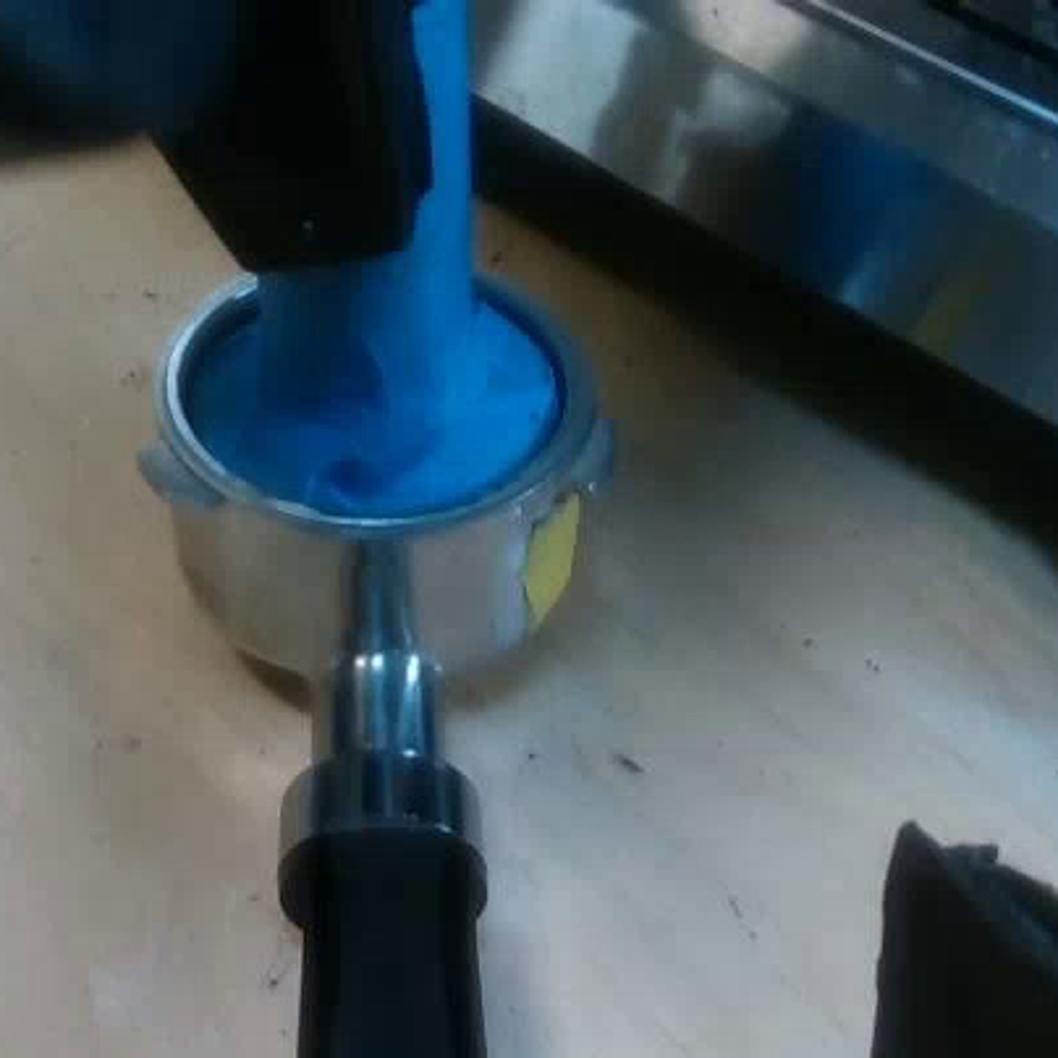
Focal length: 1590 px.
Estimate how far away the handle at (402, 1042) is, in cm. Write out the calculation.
Physical span ≈ 2.0 cm
Endpoints: (300, 1043), (484, 1042)
Apparent span = √((484 - 300)² + (1043 - 1042)²) = 184 px
Depth = focal length · physical span / apparent span = 1590 · 2.0 / 184 = 17.3 cm
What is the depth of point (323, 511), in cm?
19.7
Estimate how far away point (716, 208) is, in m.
0.25
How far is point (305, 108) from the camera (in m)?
0.16
